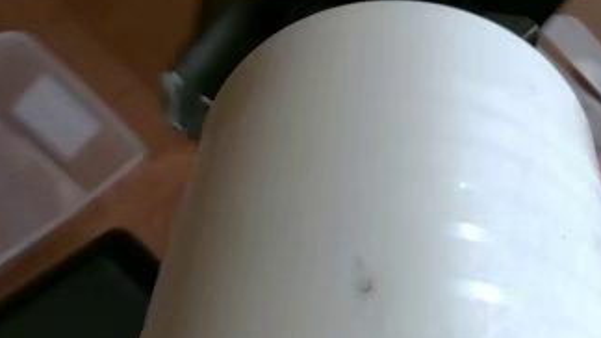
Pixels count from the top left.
> Let me know the depth of pixel column 78, row 325. Measure in centimeters.
61.2 cm, roughly.
> Let me know the depth of pixel column 427, row 51. Measure in centimeters.
8.6 cm, roughly.
> Let me know the depth of pixel column 574, row 160. Measure in centimeters.
8.6 cm, roughly.
